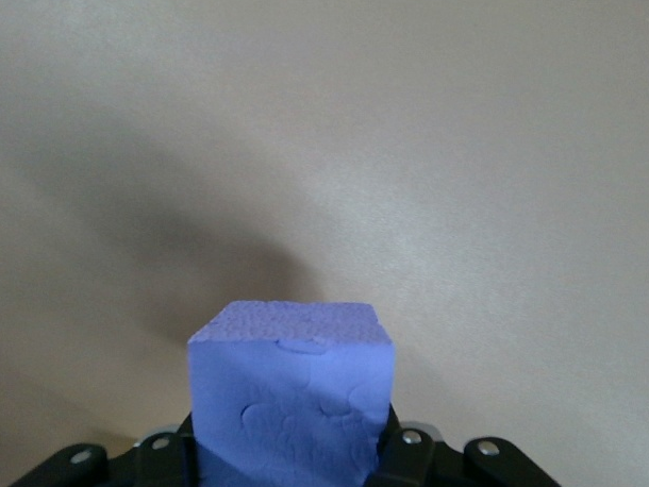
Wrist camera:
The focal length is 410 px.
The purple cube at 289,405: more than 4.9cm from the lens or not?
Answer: yep
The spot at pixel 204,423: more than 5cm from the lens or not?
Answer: yep
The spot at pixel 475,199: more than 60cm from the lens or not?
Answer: nope
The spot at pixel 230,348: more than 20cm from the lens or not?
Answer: nope
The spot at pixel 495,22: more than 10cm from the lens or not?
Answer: yep
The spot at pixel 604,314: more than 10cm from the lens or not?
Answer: yep
